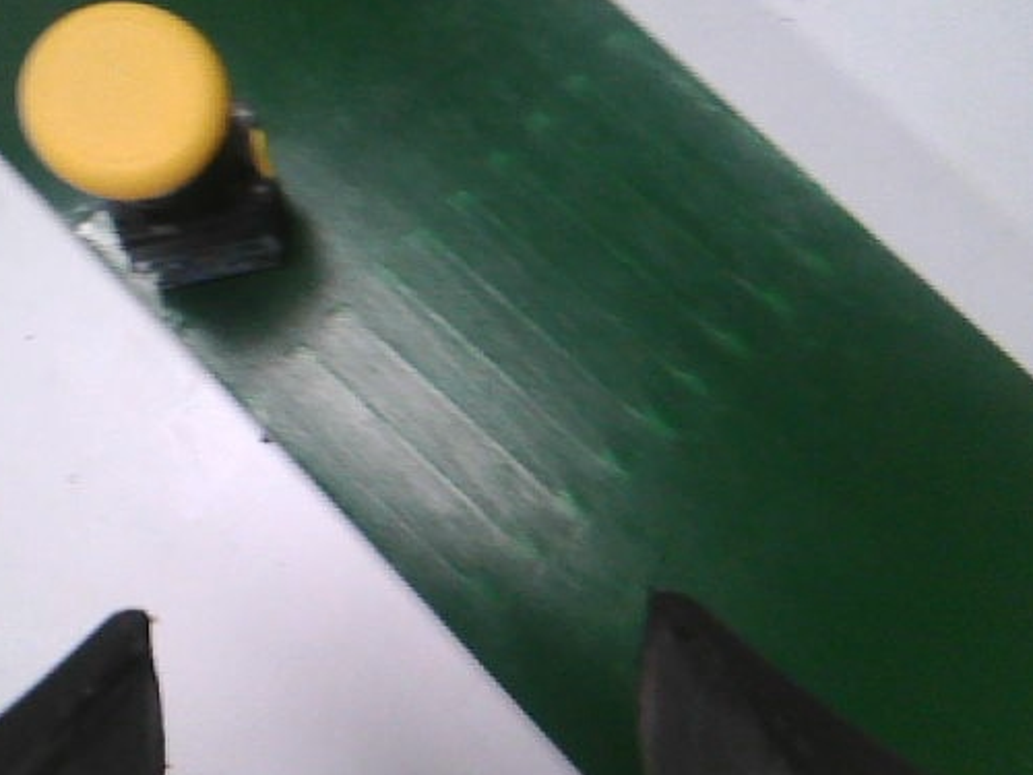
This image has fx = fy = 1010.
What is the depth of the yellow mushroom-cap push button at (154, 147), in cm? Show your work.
Actual span ≈ 2.7 cm
Edge pixels: (81, 190), (233, 102)
Apparent span = √((233 − 81)² + (190 − 102)²) = 176 px
Distance = focal length × actual span / apparent span = 1010 × 2.7 / 176 = 15.5 cm
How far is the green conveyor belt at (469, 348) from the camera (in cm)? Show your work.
Actual span ≈ 14.2 cm
Edge pixels: (325, 485), (725, 108)
Apparent span = √((725 − 325)² + (485 − 108)²) = 550 px
Distance = focal length × actual span / apparent span = 1010 × 14.2 / 550 = 26.1 cm
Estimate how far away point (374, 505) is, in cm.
25.1
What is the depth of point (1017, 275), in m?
0.325
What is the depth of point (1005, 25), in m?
0.341
